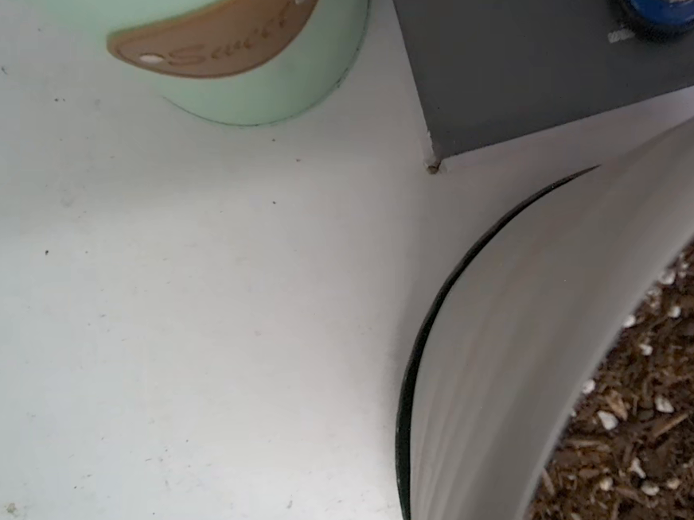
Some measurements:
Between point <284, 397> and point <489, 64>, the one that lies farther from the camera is point <284, 397>.
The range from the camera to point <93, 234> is 0.243 m.
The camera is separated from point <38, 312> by 0.246 m.
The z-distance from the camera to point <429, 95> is 0.187 m.
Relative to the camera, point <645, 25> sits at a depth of 0.174 m.
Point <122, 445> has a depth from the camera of 0.244 m.
